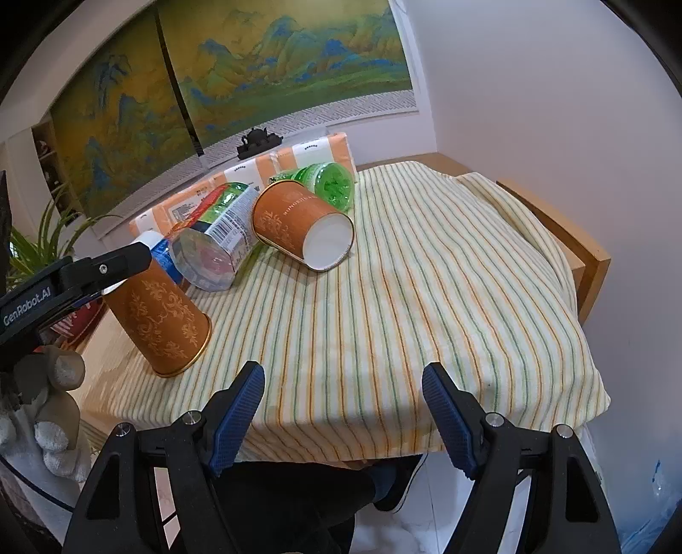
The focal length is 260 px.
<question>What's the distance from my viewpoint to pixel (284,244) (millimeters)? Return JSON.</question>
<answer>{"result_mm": 217}</answer>
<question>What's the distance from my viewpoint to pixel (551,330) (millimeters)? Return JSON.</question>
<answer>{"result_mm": 122}</answer>
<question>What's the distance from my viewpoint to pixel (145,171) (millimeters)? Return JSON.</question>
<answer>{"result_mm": 1436}</answer>
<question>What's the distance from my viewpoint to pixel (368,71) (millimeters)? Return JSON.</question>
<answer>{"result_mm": 1202}</answer>
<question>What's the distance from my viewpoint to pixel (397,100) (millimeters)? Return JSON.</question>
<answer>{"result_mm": 1338}</answer>
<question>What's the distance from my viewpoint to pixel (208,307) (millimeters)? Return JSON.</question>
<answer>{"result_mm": 237}</answer>
